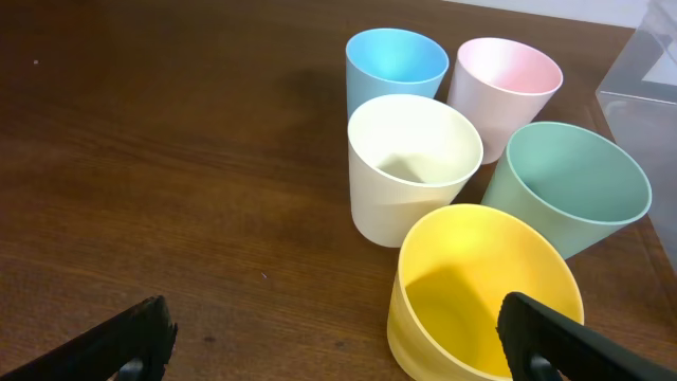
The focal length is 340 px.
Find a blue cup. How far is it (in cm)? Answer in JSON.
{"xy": [396, 59], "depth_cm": 28.5}
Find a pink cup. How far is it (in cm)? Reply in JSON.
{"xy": [497, 107], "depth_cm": 24.2}
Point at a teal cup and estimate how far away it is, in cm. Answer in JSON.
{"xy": [569, 184], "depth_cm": 23.1}
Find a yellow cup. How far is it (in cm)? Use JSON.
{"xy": [476, 255], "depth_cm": 18.4}
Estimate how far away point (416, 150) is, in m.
0.241
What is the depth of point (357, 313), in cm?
21.5
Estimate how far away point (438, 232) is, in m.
0.172
